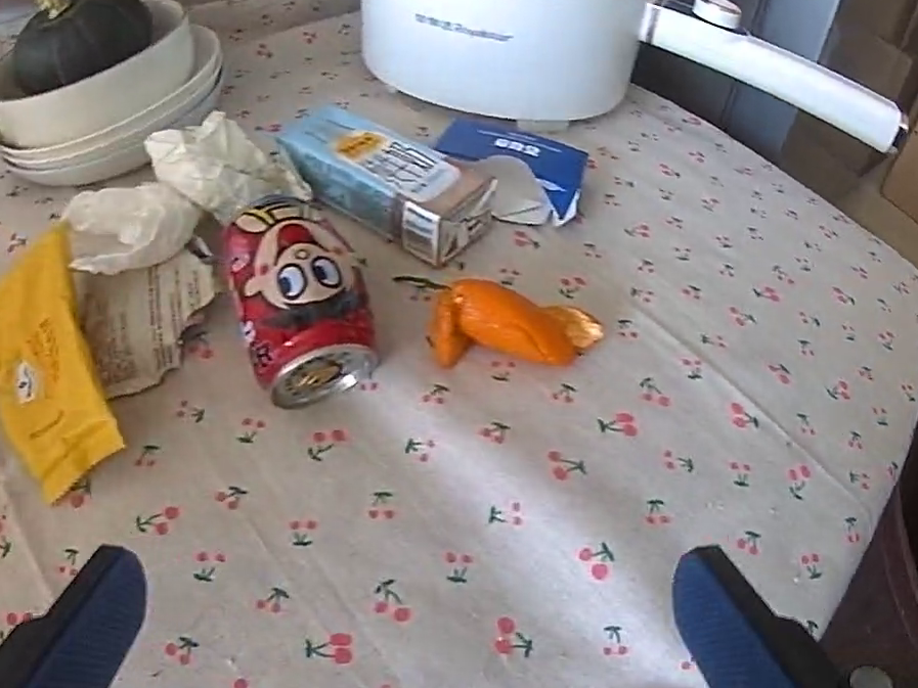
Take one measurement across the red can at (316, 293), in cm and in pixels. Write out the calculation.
Real span ~ 5.4 cm
Endpoints: (239, 317), (363, 279)
Span in the image = sqrt((363 - 239)**2 + (317 - 279)**2) = 130 px
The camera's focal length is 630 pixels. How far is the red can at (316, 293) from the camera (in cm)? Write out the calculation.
Distance = focal length * real span / span in the image = 630 * 5.4 / 130 = 26.2 cm
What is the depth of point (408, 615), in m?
0.220
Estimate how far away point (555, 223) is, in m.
0.349
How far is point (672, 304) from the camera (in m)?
0.313
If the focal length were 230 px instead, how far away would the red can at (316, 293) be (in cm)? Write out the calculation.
Distance = focal length * real span / span in the image = 230 * 5.4 / 130 = 9.6 cm
